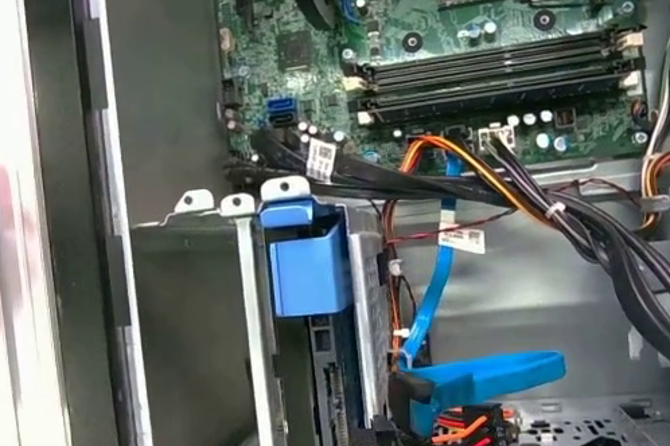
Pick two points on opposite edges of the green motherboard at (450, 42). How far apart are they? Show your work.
True size ≈ 23.8 cm
Edges: (221, 42), (638, 42)
Size in pixels = 638 − 221 = 417 px
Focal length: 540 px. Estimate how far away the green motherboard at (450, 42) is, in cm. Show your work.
Distance from the camera = focal length × true size / size in pixels = 540 × 23.8 / 417 = 30.8 cm
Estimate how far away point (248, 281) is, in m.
0.190
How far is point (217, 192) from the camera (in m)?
0.303
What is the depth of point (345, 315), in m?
0.192
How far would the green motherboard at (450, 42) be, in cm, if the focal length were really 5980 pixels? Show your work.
Distance from the camera = focal length × true size / size in pixels = 5980 × 23.8 / 417 = 341.3 cm
